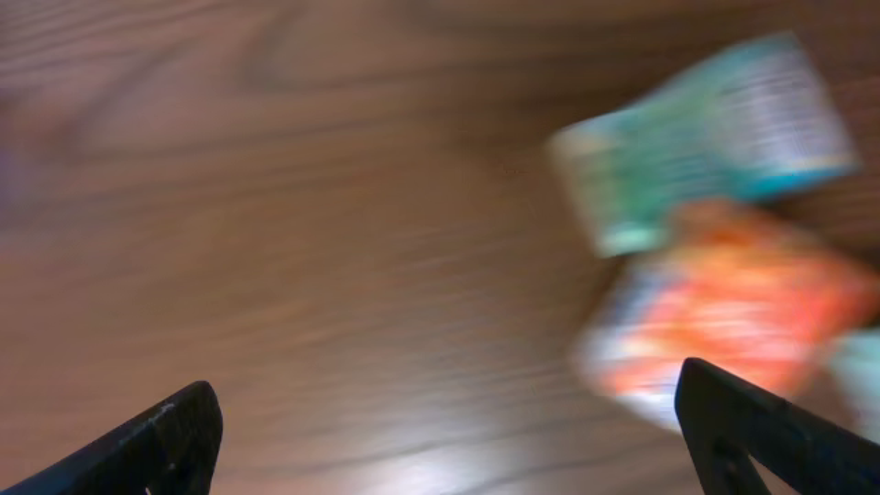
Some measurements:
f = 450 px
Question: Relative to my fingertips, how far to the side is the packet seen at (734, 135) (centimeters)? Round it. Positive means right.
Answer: 10

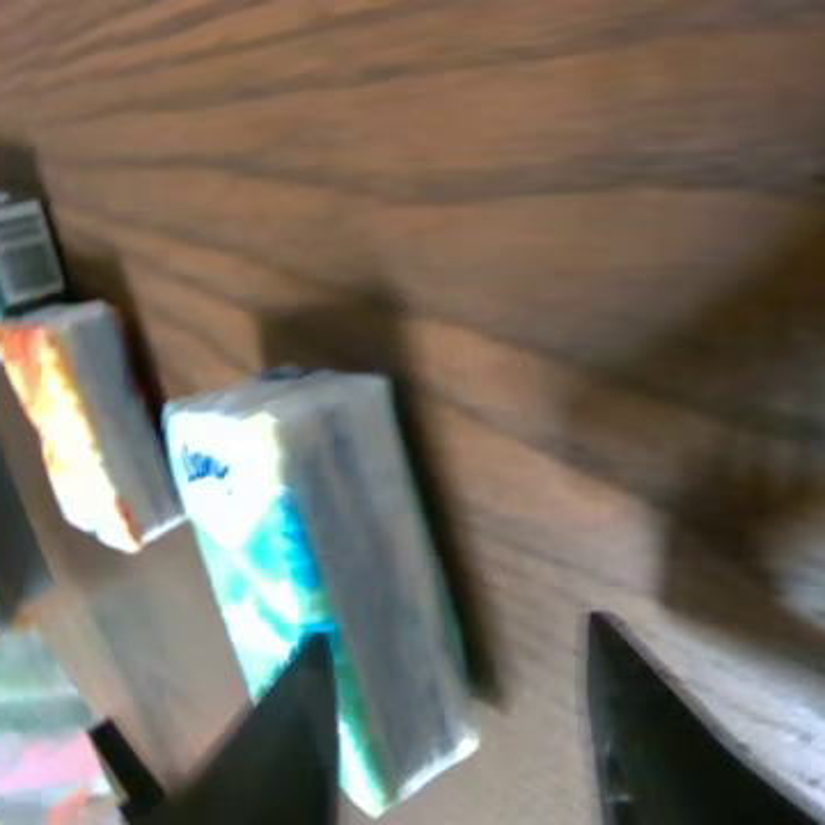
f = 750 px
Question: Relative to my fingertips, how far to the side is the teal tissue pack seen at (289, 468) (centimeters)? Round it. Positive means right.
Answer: -2

